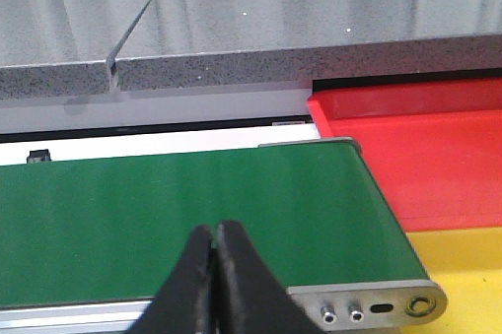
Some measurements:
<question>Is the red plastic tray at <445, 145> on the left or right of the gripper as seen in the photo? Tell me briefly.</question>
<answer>To line up with the red plastic tray at <445, 145>, the gripper must shift right.</answer>
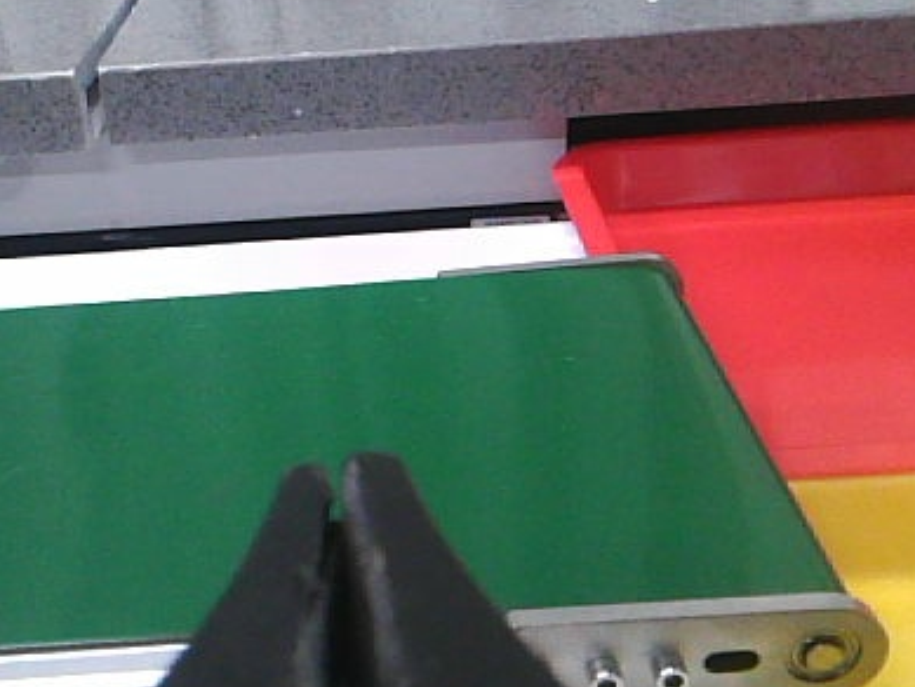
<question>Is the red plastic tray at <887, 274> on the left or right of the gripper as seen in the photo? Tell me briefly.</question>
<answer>To line up with the red plastic tray at <887, 274>, the gripper must shift right.</answer>
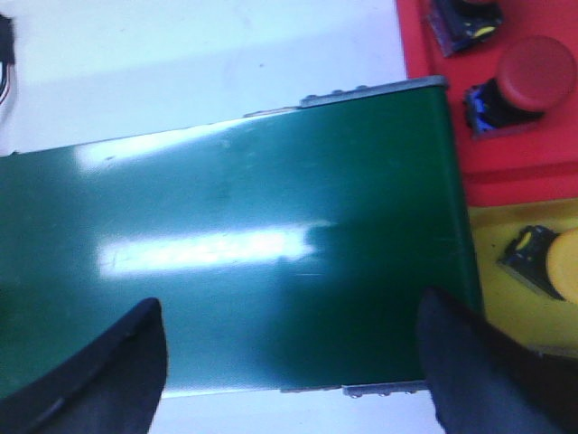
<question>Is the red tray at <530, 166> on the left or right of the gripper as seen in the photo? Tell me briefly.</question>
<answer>To line up with the red tray at <530, 166>, the gripper must shift right.</answer>
